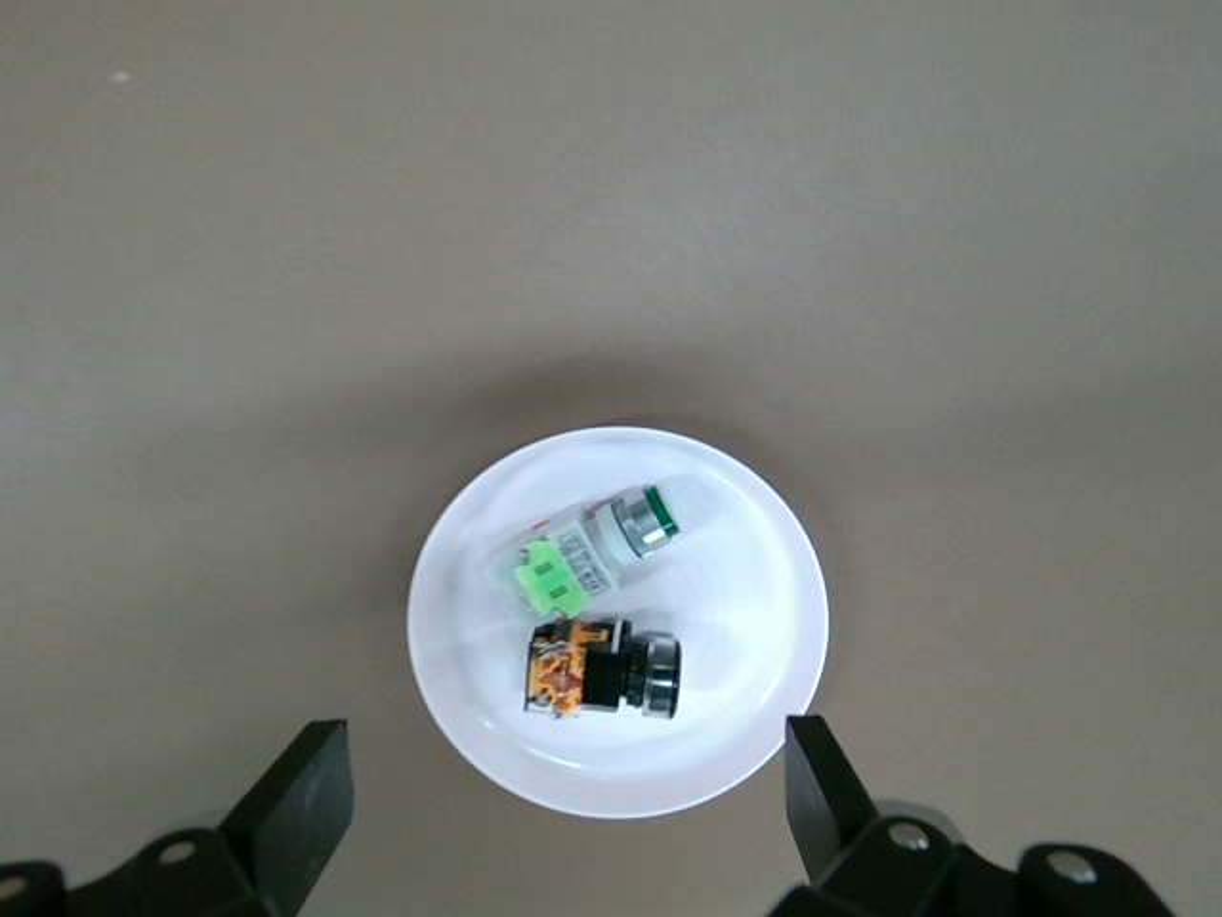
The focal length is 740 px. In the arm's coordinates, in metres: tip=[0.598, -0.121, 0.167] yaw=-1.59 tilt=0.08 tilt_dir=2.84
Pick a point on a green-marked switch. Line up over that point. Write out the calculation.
Green-marked switch: pixel (596, 545)
Spot straight below the gripper: (592, 540)
Offset right in the picture ~ 0.001 m
Offset up in the picture ~ -0.003 m
Picture right, in the arm's axes = (cos(yaw), sin(yaw)) = (cos(-1.59), sin(-1.59)) = (-0.019, -1.000)
Picture up, in the arm's axes = (-sin(yaw), cos(yaw)) = (1.000, -0.019)
Move = offset right * picture right + offset up * picture up = 0.001 * (-0.019, -1.000) + (-0.003) * (1.000, -0.019) = (-0.003, -0.001) m
Goal = tip + move = (0.598, -0.121) + (-0.003, -0.001) = (0.595, -0.122) m
Length of the move = sqrt((-0.003)**2 + (-0.001)**2) = 0.003 m
Lined up already (within 0.02 m)? 0.003 < 0.02, so yes
